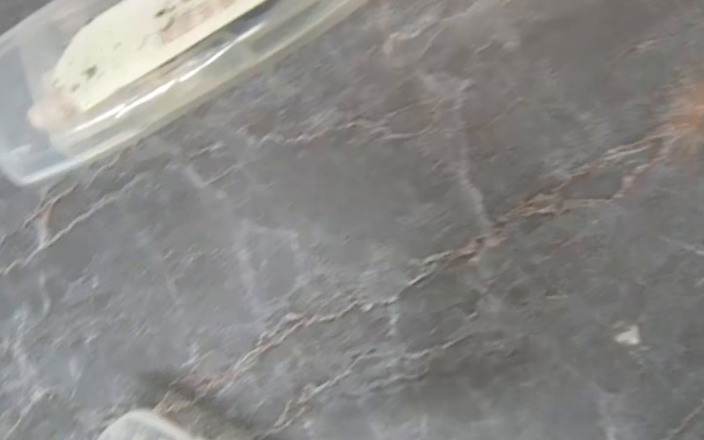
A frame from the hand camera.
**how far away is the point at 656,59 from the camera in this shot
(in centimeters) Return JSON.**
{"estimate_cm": 13.6}

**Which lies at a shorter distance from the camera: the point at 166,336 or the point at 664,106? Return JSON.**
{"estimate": "point at 664,106"}

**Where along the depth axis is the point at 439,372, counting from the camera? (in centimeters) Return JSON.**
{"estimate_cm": 14.3}

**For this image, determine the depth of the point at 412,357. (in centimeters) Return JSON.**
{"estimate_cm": 14.6}

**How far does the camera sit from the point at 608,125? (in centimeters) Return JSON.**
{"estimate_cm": 13.7}

